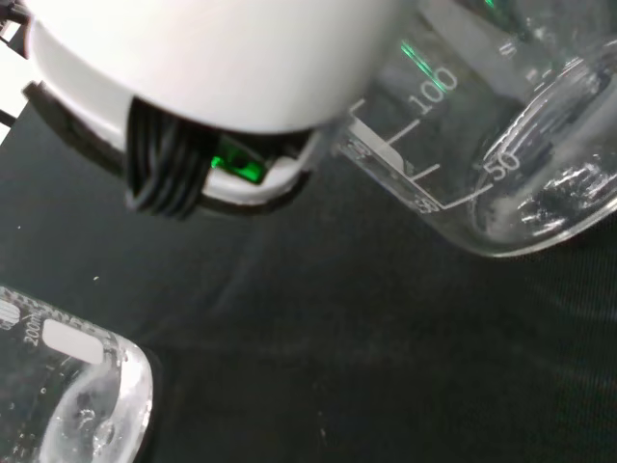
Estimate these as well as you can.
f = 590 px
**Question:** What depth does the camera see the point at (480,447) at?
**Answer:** around 11.6cm

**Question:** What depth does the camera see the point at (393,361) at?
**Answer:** around 13.9cm

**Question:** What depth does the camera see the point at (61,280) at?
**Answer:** around 29.8cm

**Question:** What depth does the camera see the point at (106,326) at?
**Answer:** around 24.2cm

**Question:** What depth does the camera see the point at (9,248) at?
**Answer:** around 38.3cm

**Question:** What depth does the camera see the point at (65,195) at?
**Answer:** around 36.5cm

